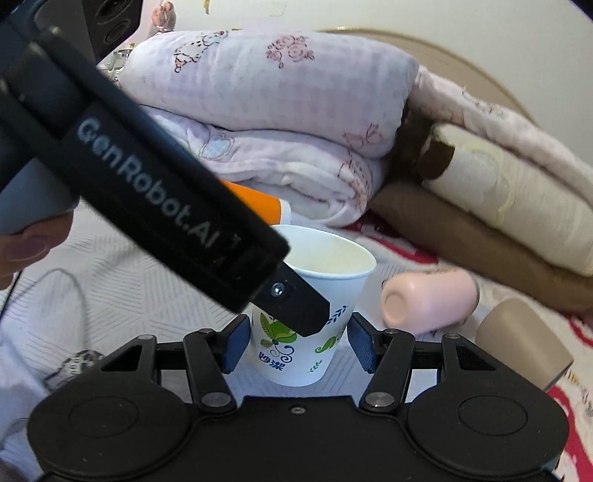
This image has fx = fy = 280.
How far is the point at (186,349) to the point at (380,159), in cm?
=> 57.1 centimeters
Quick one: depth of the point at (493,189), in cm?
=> 38.8 centimeters
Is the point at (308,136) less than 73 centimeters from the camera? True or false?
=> true
